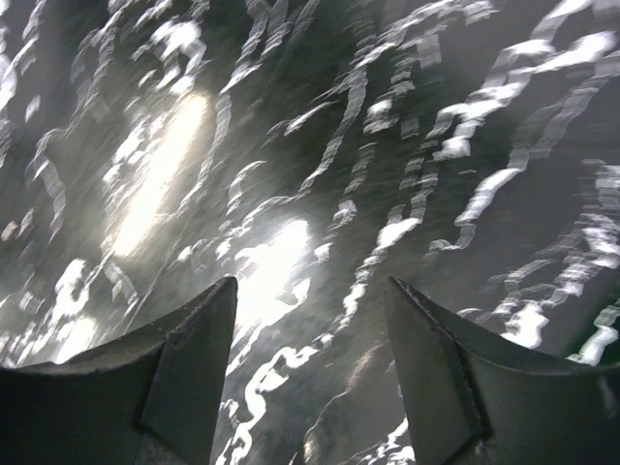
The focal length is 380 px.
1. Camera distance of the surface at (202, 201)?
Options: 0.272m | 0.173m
0.272m
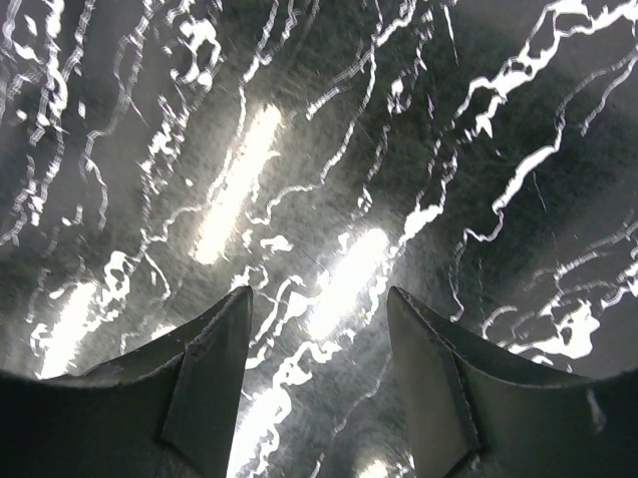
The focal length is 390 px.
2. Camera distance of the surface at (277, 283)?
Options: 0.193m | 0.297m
0.297m
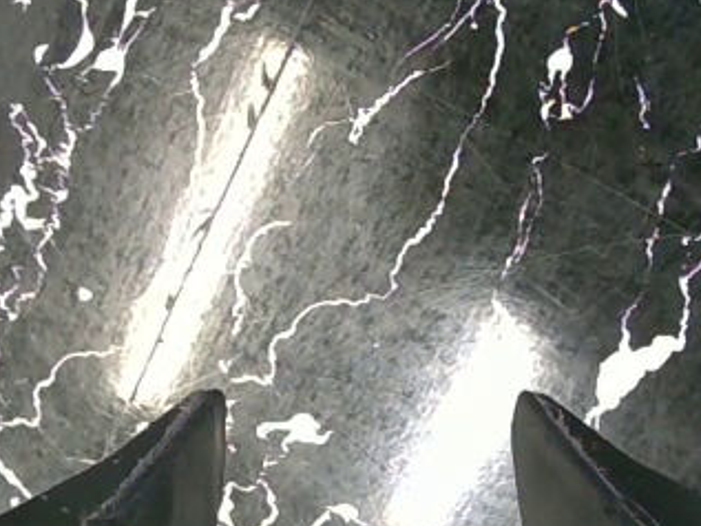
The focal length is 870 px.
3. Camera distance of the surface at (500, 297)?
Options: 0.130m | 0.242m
0.242m
